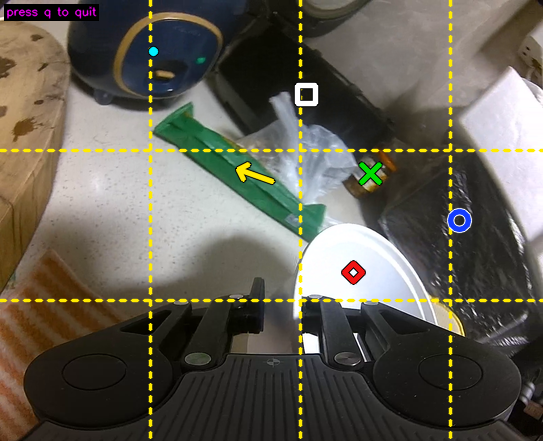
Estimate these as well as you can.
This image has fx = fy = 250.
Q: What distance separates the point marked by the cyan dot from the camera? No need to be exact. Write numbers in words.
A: one hundred eighty-one millimetres
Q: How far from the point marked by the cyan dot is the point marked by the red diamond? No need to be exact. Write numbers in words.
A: two hundred seventy-one millimetres
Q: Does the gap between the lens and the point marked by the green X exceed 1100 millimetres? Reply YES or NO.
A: NO
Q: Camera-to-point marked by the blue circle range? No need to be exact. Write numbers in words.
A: three hundred sixty-six millimetres
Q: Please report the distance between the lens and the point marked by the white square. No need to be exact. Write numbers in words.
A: three hundred four millimetres
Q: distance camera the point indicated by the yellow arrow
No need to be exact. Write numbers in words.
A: two hundred seventy-five millimetres
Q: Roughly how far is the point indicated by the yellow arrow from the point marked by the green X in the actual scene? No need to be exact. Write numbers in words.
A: three hundred thirty-seven millimetres
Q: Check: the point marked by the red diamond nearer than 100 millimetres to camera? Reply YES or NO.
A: NO
